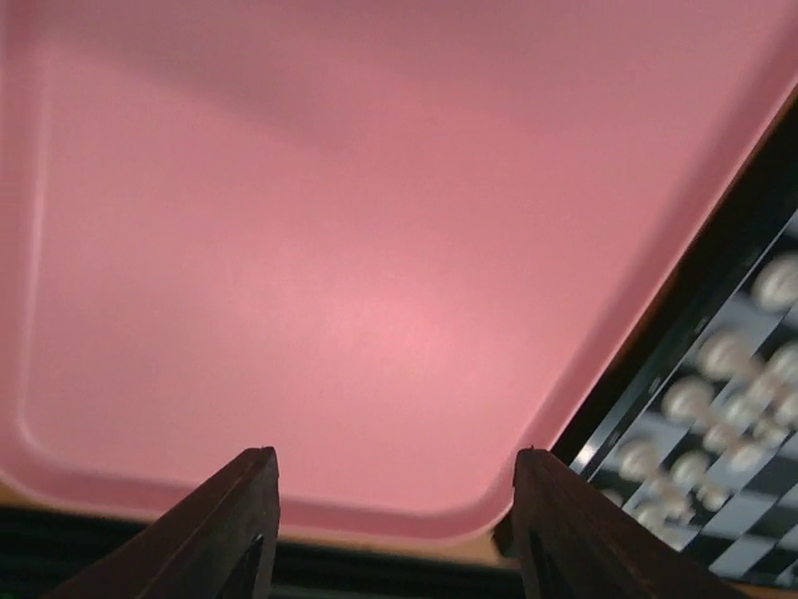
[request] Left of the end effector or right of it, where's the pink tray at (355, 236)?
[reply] For the pink tray at (355, 236), it's left.
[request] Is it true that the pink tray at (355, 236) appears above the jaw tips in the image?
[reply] Yes.
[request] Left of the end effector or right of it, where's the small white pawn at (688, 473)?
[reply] For the small white pawn at (688, 473), it's right.
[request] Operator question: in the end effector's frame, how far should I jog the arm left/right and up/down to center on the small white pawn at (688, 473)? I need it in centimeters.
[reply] Go 14.7 centimeters right and 10.9 centimeters down.
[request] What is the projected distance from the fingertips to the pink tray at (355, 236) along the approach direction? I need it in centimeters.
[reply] 9.1 centimeters.
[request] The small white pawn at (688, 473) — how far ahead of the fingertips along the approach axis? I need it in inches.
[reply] About 4.5 inches, forward only.
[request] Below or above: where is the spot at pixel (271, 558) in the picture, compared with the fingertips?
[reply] The spot at pixel (271, 558) appears below the fingertips in the picture.
